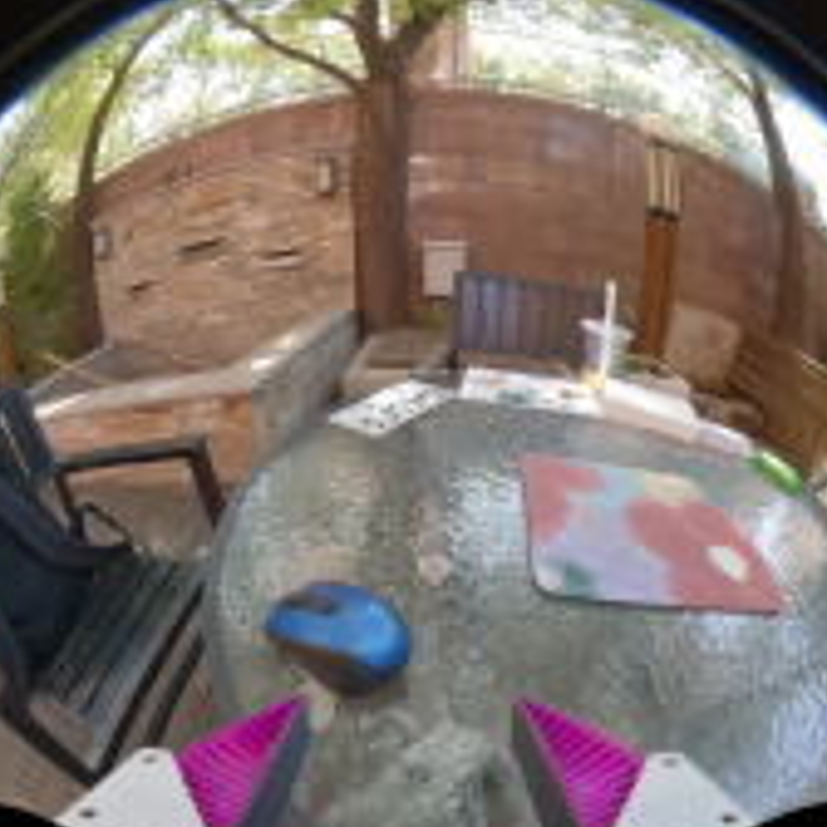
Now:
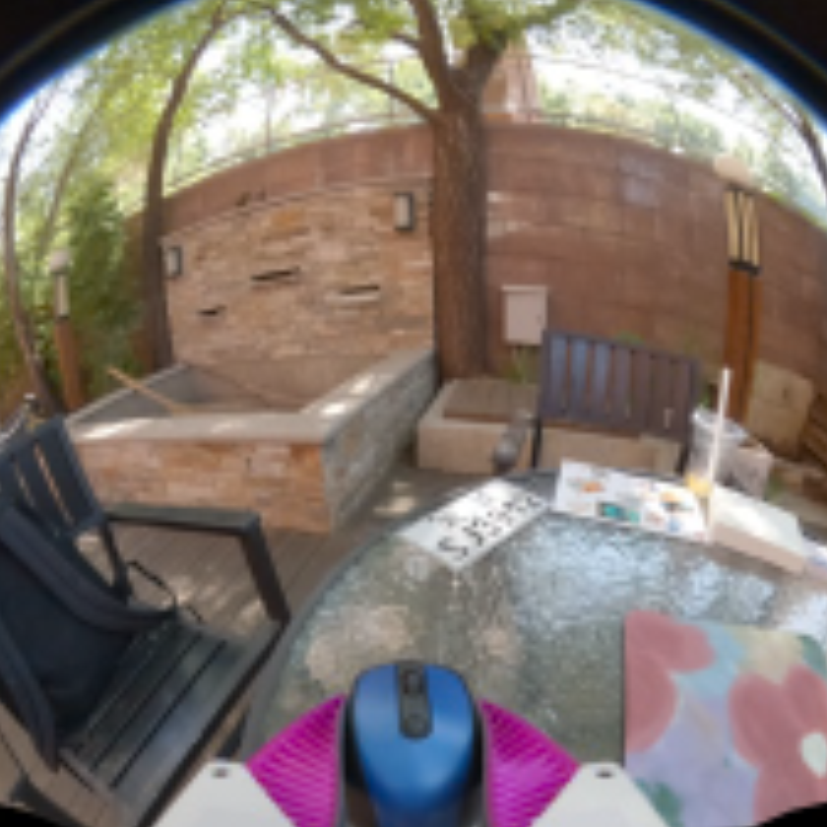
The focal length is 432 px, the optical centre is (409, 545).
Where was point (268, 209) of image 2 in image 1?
[194, 184]
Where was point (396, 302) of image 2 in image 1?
[318, 263]
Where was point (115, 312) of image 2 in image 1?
[47, 298]
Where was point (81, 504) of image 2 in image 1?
[38, 457]
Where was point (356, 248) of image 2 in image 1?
[280, 214]
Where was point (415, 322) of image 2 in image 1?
[337, 281]
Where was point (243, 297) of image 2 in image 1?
[169, 271]
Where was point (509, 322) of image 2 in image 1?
[428, 275]
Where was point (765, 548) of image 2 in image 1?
[656, 421]
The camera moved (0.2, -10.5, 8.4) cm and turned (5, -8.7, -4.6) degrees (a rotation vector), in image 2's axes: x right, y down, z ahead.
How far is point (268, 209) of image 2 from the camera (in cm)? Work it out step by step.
In image 1: (194, 184)
Lens distortion: too large to triangulate
Estimated depth ≈ 254.2 cm
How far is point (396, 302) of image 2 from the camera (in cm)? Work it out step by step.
In image 1: (318, 263)
Lens distortion: too large to triangulate
Estimated depth ≈ 282.8 cm
